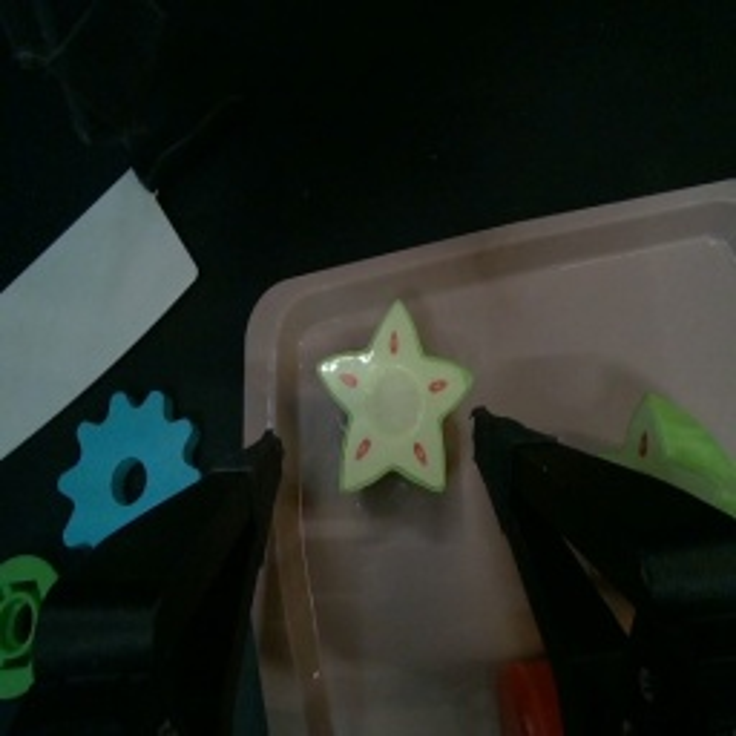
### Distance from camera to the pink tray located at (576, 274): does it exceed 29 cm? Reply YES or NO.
NO

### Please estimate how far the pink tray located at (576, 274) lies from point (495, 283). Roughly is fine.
3 cm

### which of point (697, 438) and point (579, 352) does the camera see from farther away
Point (579, 352)

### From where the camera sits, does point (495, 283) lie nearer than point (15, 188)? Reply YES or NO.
YES

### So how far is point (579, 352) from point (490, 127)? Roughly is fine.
9 cm

